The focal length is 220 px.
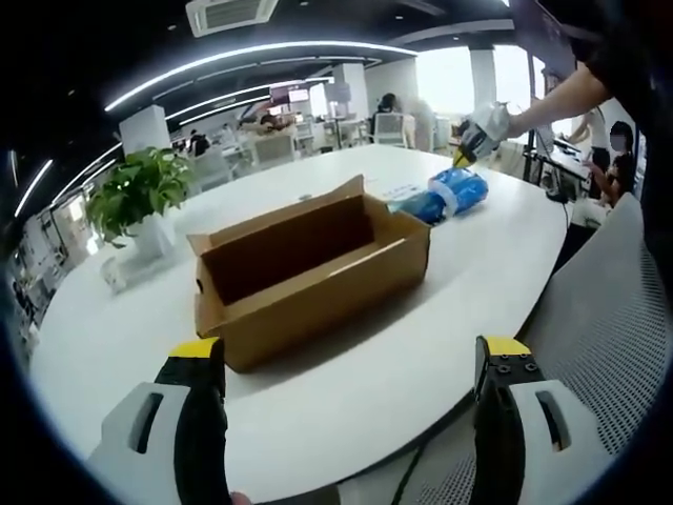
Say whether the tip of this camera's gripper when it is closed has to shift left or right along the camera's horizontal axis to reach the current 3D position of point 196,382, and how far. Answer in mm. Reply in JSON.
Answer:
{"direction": "left", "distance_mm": 55}

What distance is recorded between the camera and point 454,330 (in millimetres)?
231

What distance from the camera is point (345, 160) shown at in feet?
3.199

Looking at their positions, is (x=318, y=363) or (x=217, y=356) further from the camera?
(x=318, y=363)

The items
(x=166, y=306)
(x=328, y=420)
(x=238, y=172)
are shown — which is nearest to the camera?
(x=328, y=420)

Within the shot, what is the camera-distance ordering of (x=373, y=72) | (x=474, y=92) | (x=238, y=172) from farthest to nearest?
(x=373, y=72) > (x=474, y=92) > (x=238, y=172)

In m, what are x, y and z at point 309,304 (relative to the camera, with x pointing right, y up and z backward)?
(-0.035, -0.061, -0.215)

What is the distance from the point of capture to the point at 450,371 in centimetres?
18.9

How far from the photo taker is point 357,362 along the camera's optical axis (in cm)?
22.0

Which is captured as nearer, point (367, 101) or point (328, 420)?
point (328, 420)

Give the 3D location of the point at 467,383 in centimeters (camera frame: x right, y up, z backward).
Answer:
(12.8, -14.6, -17.2)

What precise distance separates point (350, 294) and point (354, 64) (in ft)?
23.048

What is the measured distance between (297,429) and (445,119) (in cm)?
555.1

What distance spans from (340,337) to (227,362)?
137 mm

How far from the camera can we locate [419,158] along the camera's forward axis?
90.2 cm

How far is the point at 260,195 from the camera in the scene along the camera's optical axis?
729mm

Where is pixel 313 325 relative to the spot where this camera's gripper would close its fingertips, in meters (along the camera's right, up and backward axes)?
(-0.032, -0.040, -0.109)

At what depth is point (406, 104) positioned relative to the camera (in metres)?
2.794

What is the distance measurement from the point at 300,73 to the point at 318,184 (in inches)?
257.22

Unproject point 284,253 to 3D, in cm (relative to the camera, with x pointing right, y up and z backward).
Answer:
(-9.5, -1.4, -34.0)

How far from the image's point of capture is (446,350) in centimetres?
21.2

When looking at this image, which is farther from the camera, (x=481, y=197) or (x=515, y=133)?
(x=481, y=197)

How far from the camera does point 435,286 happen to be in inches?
11.66

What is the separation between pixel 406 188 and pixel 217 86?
6392 millimetres

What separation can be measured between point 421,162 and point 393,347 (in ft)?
2.645

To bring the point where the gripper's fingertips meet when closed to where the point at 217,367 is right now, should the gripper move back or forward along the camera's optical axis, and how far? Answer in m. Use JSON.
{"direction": "back", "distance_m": 0.047}

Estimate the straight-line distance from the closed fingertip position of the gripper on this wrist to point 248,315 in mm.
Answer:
105
